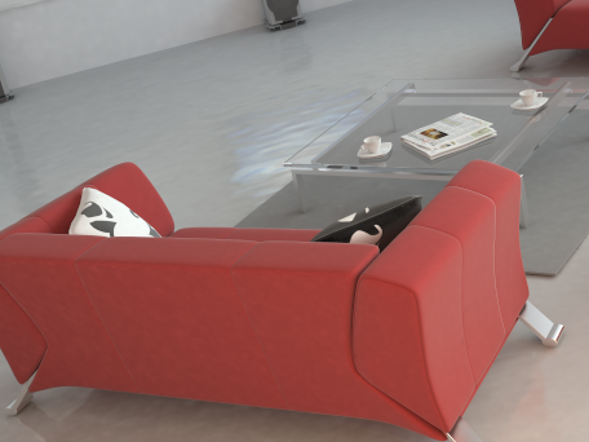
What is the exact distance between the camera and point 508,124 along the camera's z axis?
16.9 feet

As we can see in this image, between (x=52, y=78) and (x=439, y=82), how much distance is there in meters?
3.99

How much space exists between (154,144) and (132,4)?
89.4 inches

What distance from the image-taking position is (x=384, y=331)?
10.7 ft

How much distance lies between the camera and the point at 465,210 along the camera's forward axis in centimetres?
352

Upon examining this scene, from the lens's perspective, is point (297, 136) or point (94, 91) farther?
point (94, 91)

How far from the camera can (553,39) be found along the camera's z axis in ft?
20.9

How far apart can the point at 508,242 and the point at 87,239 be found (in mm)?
1400

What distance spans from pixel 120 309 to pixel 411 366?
1.00 m

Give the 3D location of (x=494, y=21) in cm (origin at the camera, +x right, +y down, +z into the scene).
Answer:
(137, -137, 773)

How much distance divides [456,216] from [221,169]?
2.93m

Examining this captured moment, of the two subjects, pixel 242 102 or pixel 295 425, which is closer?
pixel 295 425

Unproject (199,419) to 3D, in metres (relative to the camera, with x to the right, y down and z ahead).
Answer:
(-0.33, 0.69, 4.07)

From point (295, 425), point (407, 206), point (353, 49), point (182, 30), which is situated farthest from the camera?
point (182, 30)

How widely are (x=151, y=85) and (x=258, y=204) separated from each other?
2.67m

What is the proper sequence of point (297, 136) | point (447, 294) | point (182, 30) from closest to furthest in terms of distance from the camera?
point (447, 294) → point (297, 136) → point (182, 30)

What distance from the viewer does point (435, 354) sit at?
333cm

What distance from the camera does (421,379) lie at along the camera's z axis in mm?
3322

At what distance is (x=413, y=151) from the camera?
509 cm

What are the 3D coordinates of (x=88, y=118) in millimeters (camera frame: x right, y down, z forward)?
(-1374, -689, 7696)

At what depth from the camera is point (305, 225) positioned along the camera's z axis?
5328 mm

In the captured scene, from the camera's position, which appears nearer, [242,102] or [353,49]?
[242,102]

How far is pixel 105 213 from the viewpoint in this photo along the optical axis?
4164 millimetres
